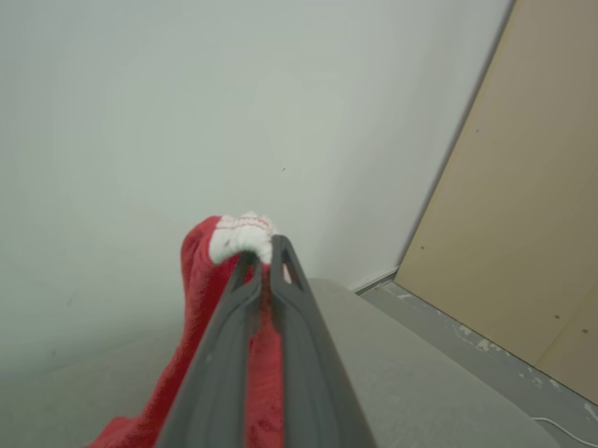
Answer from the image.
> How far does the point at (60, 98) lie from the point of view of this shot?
31.7 centimetres
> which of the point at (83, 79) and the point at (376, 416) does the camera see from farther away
The point at (376, 416)
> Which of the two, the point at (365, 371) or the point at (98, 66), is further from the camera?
The point at (365, 371)
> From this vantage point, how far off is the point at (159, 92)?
39.9 centimetres
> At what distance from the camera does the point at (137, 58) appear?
36.3 centimetres
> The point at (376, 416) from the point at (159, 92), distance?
51.5 centimetres
